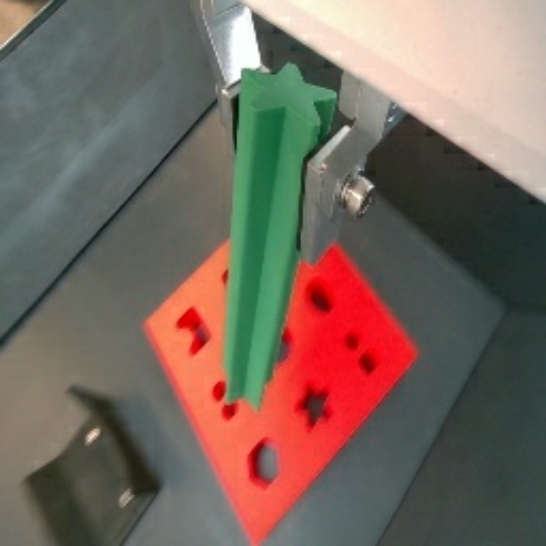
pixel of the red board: <367, 367>
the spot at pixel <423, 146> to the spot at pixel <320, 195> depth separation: 28.7 cm
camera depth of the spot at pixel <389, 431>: 39.3 cm
